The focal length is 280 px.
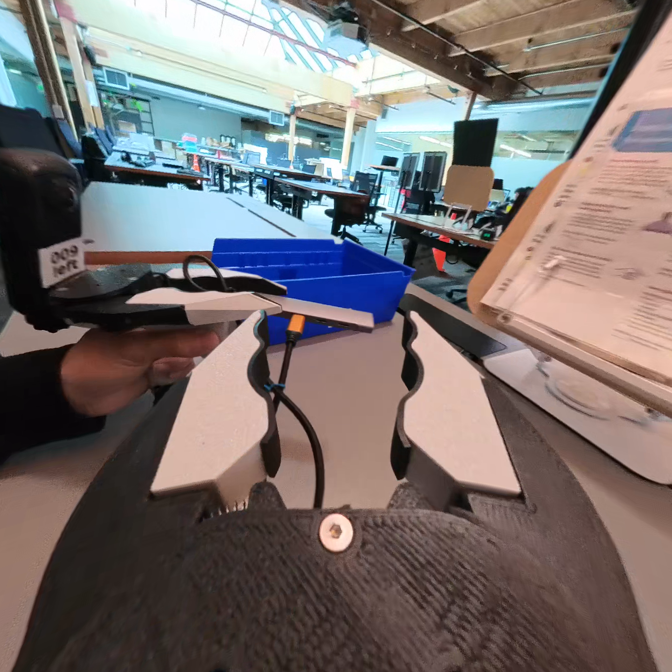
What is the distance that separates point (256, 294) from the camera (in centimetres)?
21.1

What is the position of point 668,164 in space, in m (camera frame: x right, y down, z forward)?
(0.348, -0.180, 0.295)

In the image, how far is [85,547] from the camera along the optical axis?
0.166 ft

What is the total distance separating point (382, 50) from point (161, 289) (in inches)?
268.33

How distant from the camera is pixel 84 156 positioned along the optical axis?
3019 millimetres

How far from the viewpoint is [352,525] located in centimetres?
5.1

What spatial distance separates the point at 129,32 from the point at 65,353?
7.404 meters

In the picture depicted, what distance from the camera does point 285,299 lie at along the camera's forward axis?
0.225m

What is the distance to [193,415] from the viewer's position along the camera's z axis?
76 millimetres

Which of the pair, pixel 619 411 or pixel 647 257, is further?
pixel 619 411

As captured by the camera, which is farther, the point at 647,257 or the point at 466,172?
the point at 466,172

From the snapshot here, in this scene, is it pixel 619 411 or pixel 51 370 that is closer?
pixel 51 370

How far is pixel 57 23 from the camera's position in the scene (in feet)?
13.906

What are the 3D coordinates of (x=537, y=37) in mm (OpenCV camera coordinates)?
(3482, -5160, 4882)

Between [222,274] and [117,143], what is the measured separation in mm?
5695

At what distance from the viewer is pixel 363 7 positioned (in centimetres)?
439.9

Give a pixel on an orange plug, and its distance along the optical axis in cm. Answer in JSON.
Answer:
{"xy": [296, 323], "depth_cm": 20.6}

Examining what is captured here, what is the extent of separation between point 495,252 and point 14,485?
21.23 inches
